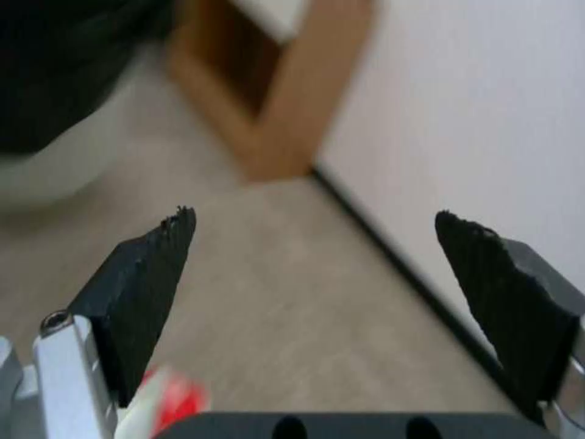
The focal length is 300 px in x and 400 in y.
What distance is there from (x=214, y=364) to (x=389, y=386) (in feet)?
1.001

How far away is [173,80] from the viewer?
771 mm

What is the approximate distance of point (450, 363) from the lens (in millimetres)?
637

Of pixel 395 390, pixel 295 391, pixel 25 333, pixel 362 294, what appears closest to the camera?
pixel 25 333

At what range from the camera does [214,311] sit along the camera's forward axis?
41.5 cm

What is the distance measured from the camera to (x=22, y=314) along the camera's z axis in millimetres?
297

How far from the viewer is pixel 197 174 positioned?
578 millimetres

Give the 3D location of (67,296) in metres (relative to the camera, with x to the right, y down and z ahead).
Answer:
(-0.250, 0.062, 0.327)

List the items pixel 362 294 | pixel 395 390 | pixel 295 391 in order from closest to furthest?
pixel 295 391
pixel 395 390
pixel 362 294

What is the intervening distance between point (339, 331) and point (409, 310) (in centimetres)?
24.8

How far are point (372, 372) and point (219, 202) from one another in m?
0.357

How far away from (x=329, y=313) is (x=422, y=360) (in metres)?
0.221

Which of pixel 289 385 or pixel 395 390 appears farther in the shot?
pixel 395 390

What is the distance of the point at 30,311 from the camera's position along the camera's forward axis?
0.991ft

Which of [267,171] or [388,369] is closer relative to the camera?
[388,369]

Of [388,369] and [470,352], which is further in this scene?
[470,352]

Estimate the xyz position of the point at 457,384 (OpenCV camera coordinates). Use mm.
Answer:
(343, 253, 607)

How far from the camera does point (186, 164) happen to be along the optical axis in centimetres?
57.9

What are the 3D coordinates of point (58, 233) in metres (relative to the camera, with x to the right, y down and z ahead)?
(-0.291, 0.011, 0.366)

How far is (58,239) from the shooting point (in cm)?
36.0

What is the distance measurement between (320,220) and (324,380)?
1.091ft

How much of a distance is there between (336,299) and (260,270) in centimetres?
16.1

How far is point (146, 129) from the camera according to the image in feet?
1.909
